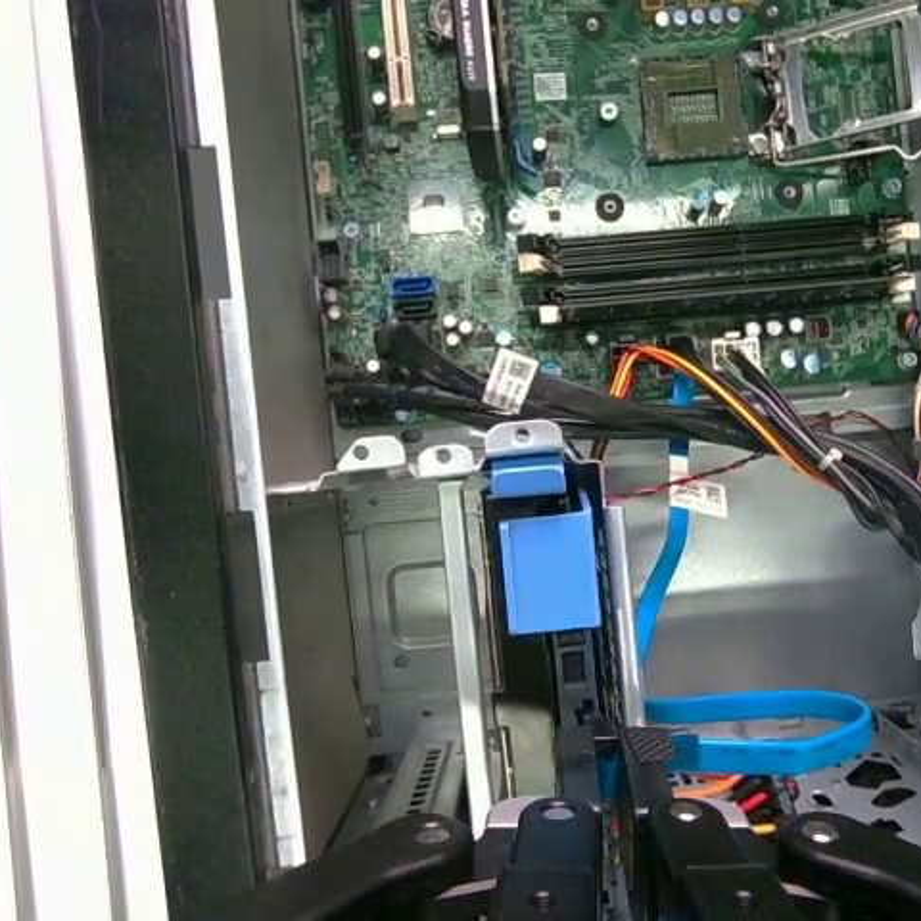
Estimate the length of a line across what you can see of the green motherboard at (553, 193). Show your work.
Real span ≈ 24.4 cm
Opposite edges: (313, 193), (904, 193)
Span in pixels = 904 - 313 = 591 px
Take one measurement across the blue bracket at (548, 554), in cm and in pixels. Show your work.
Real span ≈ 4.0 cm
Opposite edges: (535, 454), (558, 629)
Span in pixels = √((558 - 535)² + (629 - 454)²) = 177 px
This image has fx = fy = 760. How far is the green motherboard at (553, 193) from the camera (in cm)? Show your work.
Depth = focal length · real span / span in pixels = 760 · 24.4 / 591 = 31.4 cm
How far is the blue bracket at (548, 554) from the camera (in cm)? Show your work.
Depth = focal length · real span / span in pixels = 760 · 4.0 / 177 = 17.2 cm
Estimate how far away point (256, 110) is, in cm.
24.0
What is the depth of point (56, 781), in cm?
32.8
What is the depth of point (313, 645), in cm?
25.8
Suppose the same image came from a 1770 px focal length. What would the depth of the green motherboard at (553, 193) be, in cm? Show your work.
Depth = focal length · real span / span in pixels = 1770 · 24.4 / 591 = 73.1 cm
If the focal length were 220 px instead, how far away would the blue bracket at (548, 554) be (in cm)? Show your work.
Depth = focal length · real span / span in pixels = 220 · 4.0 / 177 = 5.0 cm
